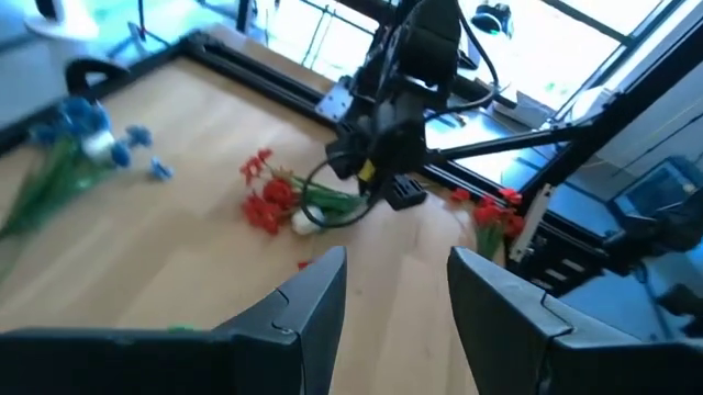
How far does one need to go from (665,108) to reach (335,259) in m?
3.61

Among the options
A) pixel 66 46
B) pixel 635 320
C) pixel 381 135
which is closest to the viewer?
pixel 381 135

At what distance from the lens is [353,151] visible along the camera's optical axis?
18.09 inches

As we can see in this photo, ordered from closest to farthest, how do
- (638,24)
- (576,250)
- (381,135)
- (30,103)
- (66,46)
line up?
(381,135) < (576,250) < (30,103) < (66,46) < (638,24)

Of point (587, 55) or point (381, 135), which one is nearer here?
point (381, 135)

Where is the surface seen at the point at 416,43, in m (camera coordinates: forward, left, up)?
(0.386, -0.068, 0.172)

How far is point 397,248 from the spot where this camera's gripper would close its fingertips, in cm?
47.2

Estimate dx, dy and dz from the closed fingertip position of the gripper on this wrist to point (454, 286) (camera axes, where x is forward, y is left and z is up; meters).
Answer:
(-0.025, -0.014, -0.001)

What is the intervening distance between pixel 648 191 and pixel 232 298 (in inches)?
121.50

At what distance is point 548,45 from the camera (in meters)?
3.04

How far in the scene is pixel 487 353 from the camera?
6.9 centimetres

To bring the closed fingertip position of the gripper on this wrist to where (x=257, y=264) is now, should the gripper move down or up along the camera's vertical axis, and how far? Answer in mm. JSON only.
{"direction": "down", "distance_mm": 65}

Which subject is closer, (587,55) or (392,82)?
(392,82)

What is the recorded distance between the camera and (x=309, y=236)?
0.53 meters

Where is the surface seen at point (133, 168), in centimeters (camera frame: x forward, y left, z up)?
(48.6, 30.5, 4.5)

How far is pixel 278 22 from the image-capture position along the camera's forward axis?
108.52 inches

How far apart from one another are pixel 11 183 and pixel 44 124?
0.298 ft

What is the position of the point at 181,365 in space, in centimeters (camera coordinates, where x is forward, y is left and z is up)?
(3.5, 1.7, -1.6)

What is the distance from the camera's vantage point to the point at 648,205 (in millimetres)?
2497

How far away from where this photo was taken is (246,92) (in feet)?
2.26

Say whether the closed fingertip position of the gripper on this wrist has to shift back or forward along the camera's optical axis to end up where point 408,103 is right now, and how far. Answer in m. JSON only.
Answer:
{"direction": "forward", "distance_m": 0.285}

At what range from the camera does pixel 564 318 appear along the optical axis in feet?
0.20

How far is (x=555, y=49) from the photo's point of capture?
304.3cm

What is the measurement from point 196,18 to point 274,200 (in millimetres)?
2535

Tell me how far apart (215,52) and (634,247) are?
36.52 inches

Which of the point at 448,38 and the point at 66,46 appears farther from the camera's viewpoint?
the point at 66,46

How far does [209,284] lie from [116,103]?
0.34 meters
